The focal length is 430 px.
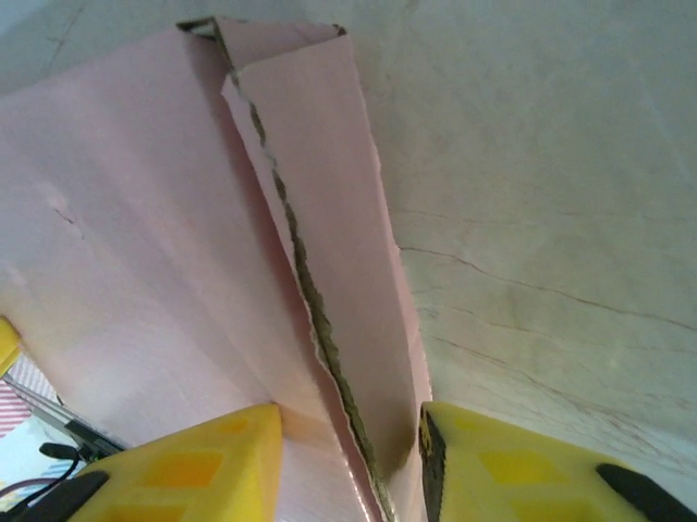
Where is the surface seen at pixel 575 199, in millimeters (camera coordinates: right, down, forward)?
(37, -10, 68)

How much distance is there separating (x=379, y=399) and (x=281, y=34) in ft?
0.224

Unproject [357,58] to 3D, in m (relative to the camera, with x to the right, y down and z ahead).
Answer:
(0.002, -0.036, 0.074)

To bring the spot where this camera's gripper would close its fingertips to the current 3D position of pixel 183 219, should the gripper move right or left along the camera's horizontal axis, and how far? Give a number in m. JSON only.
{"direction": "left", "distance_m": 0.030}

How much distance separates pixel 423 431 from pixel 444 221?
46mm

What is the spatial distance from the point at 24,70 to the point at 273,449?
0.140m

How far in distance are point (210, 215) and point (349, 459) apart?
0.058 m

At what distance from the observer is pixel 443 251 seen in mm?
87

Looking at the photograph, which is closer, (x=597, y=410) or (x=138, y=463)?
(x=138, y=463)

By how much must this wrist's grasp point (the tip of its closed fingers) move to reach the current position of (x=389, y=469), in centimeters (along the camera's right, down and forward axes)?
(0.9, 1.0, 0.1)

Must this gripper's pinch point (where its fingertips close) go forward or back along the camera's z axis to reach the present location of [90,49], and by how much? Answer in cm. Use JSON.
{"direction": "forward", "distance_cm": 1.9}

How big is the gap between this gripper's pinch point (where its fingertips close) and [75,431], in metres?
0.471

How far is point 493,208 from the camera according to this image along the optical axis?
0.076 metres

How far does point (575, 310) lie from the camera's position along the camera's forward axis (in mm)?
78

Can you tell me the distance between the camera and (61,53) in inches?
4.70

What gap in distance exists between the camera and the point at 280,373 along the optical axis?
0.086m

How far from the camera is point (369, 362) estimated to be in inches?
3.29

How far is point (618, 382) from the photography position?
0.267 ft

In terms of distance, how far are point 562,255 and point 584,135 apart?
2.1 cm

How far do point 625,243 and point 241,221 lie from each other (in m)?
0.061

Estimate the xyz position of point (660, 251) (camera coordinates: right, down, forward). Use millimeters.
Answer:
(49, -2, 65)

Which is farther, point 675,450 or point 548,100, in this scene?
point 675,450

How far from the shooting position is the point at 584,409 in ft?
0.292

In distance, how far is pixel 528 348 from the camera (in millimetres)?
88

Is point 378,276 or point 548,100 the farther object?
point 378,276
